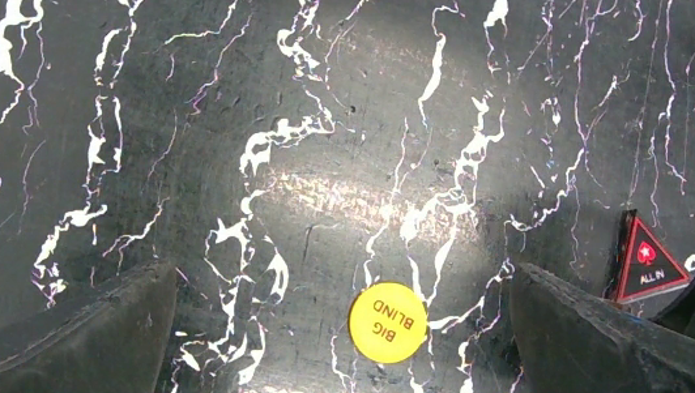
Quick one: depth of point <660, 39>? A rough figure will do. Answer: Around 42 cm.
depth of point <146, 131>
A rough figure will do. Answer: 33 cm.
What's the depth to point <525, 223>? A rough figure will do. Answer: It's roughly 38 cm from the lens.
Would you say point <265, 165> sits under 20 cm away from the camera? Write 1 for yes and 0 for no. Answer: 0
Find the distance between point <638, 195> and the camera. A rough figure will do. Answer: Close to 40 cm.
how far away is point <352, 336> from the camera in this shot
A rough figure will do. Answer: It's roughly 34 cm from the lens.
